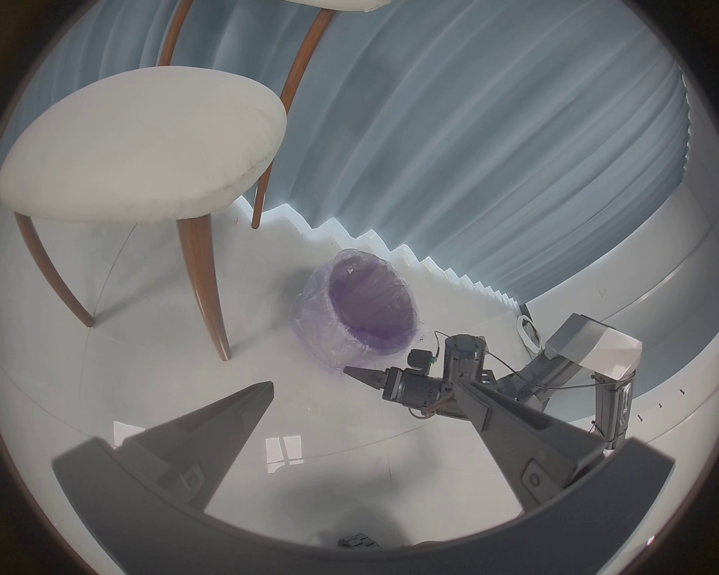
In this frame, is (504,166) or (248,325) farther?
(504,166)

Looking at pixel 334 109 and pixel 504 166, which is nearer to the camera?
pixel 334 109

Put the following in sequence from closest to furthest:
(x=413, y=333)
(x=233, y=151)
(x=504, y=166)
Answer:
(x=233, y=151) < (x=413, y=333) < (x=504, y=166)

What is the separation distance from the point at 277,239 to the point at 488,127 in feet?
2.65

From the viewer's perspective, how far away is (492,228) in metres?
0.83

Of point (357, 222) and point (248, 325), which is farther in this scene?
point (357, 222)

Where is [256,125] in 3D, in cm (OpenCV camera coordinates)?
(-8.5, -13.4, 11.8)

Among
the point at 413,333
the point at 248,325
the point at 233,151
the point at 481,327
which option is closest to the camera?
the point at 233,151

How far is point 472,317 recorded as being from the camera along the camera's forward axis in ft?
3.66

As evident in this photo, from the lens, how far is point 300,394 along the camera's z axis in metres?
0.44

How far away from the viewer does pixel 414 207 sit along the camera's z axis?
2.397 feet

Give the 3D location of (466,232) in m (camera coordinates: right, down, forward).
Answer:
(0.545, -0.284, 0.895)

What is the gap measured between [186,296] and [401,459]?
0.76m

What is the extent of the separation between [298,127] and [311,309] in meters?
0.49

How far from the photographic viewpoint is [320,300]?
32.6 cm

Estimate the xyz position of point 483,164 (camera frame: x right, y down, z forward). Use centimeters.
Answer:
(41.7, -41.6, 51.7)

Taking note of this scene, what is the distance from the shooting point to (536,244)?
0.95 m

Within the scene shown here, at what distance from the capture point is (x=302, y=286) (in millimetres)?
593

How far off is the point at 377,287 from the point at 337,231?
420 mm

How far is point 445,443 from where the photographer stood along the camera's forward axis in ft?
1.88

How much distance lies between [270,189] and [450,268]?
1.16 m

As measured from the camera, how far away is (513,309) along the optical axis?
1.77 metres

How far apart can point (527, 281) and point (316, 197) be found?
182.1 cm
